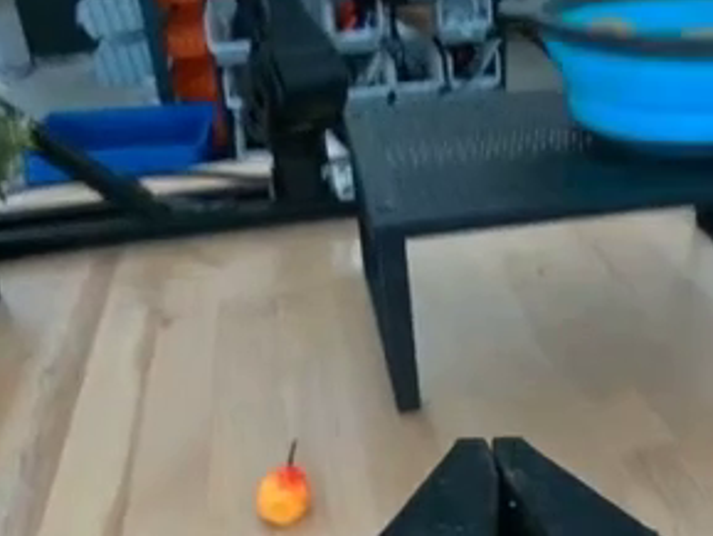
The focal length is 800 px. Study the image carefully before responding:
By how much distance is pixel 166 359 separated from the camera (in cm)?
59.1

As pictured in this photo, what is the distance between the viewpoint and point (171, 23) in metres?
2.77

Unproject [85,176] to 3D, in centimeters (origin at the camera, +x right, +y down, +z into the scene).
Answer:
(-24.2, -8.0, 73.7)

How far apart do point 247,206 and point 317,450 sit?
343mm

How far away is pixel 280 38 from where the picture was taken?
0.70m

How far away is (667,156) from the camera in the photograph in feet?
1.63

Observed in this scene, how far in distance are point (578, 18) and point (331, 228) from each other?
0.30m

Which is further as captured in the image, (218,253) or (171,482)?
(218,253)

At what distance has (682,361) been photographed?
530 millimetres

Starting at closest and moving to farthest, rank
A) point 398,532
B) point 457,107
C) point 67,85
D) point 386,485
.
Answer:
point 398,532, point 386,485, point 457,107, point 67,85

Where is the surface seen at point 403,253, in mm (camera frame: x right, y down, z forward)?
(28, -8, 456)

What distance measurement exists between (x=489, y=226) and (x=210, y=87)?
2.53 m

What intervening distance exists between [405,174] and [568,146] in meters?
0.11

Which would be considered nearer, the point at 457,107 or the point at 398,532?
the point at 398,532

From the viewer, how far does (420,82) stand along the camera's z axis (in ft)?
7.90

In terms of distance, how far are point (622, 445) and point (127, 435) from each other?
313 millimetres

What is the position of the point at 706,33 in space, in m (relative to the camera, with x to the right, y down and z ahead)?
(0.195, -0.129, 0.437)

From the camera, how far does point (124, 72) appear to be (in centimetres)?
287.6

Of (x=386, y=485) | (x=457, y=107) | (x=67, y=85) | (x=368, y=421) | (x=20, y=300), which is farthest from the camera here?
(x=67, y=85)

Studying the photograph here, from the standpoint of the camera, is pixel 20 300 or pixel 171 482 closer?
pixel 171 482

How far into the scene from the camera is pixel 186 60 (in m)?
2.82

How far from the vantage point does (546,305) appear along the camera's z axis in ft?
2.00

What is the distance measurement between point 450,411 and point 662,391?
14.1cm
